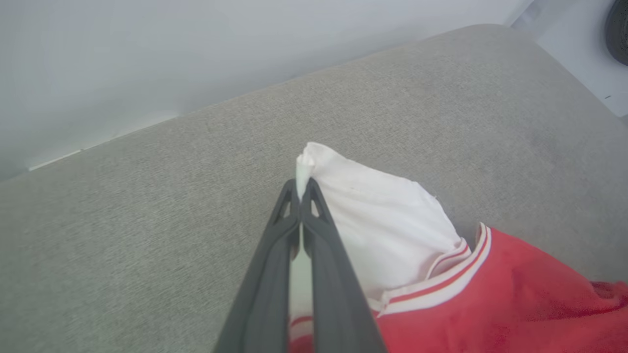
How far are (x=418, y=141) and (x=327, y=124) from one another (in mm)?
106

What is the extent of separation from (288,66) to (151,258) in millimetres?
421

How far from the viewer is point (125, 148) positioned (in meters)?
0.240

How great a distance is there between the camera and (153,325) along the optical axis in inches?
6.61

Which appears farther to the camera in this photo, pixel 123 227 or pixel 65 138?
pixel 65 138

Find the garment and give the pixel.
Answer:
(387,221)

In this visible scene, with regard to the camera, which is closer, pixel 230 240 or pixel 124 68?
pixel 230 240

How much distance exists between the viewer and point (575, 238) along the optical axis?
0.822 ft

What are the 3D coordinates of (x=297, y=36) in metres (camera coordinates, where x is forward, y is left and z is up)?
(0.442, 0.030, 0.246)

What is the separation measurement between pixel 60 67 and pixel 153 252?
0.294m

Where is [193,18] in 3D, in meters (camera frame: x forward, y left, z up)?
(0.327, 0.166, 0.210)

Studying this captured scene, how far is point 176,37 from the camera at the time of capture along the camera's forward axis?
33.7 centimetres

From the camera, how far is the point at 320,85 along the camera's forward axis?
1.010ft

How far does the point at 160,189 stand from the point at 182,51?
0.248m

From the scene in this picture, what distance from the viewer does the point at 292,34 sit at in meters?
0.431

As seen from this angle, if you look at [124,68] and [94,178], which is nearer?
[94,178]

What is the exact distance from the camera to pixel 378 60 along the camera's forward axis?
34.6 cm

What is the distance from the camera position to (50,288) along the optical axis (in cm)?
17.1
